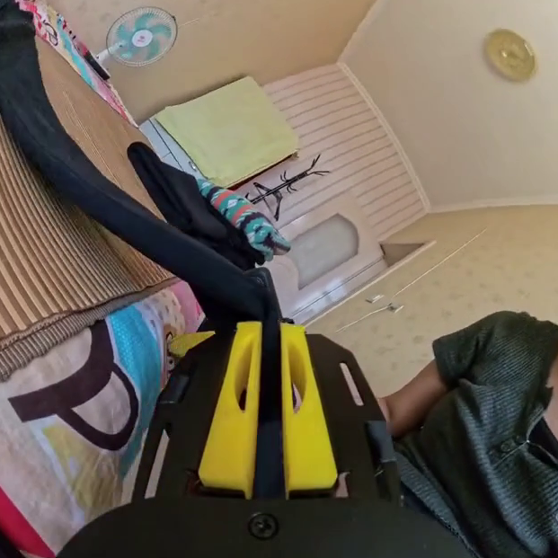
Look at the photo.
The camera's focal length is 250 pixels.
**Pixel 73,434 or pixel 462,254, farther from camera?**
Pixel 462,254.

**Relative to pixel 361,456, how far back does pixel 324,119 sit?**
3.00 m.

**Pixel 285,221 or pixel 93,502, which one's closer?**
Pixel 93,502.

**I want to know how far pixel 431,204 is from the camera.**
3.41 m.

**Measure pixel 73,434 to pixel 285,221, straight line.**
3.07 m.

